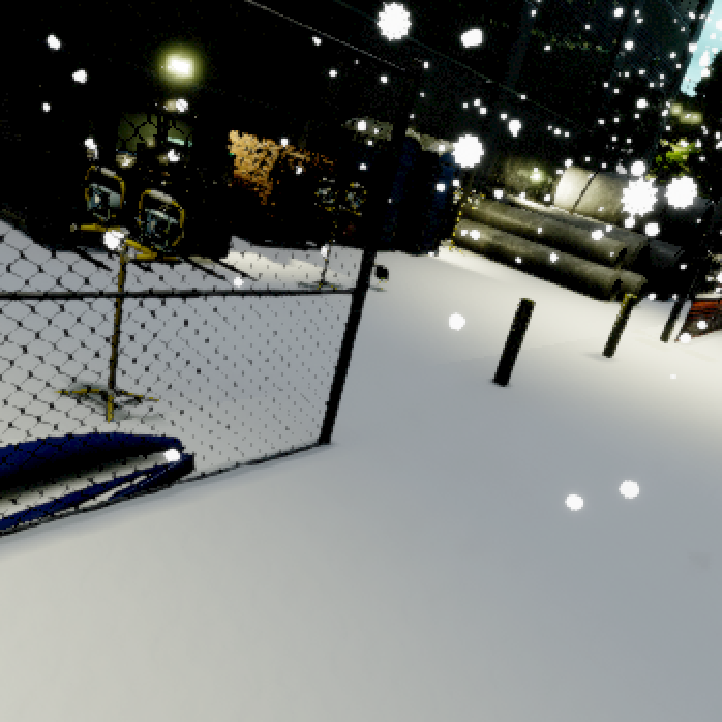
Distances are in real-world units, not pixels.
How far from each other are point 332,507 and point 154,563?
1415mm

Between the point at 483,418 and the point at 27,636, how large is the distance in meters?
5.22

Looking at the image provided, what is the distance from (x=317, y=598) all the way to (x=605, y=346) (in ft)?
31.9

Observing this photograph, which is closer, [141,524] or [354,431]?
[141,524]

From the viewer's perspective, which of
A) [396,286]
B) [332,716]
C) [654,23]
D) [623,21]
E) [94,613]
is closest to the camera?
[332,716]

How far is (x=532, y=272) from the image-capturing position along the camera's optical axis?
2093cm

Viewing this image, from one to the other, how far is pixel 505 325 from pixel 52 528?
34.1ft

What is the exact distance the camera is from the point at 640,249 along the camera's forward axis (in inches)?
845

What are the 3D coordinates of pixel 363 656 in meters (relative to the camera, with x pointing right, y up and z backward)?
(0.02, -1.62, -3.47)

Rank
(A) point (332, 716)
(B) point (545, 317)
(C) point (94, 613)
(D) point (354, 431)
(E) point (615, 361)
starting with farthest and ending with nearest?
1. (B) point (545, 317)
2. (E) point (615, 361)
3. (D) point (354, 431)
4. (C) point (94, 613)
5. (A) point (332, 716)

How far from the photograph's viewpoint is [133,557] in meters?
3.85

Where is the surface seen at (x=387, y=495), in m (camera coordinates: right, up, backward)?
(0.23, -1.09, -5.21)

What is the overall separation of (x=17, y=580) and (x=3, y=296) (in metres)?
1.45

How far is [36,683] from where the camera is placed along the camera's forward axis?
9.57ft

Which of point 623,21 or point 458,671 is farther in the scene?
point 623,21

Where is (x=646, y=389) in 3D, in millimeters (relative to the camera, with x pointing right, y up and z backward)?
(4711, -502, -10497)

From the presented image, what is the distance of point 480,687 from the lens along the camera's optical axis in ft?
11.2

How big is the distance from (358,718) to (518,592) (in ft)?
5.55

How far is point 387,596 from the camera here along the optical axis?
3.99 metres

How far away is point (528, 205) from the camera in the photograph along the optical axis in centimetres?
2400

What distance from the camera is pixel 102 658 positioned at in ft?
10.2

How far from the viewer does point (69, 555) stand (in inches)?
148

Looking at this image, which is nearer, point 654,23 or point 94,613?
point 94,613
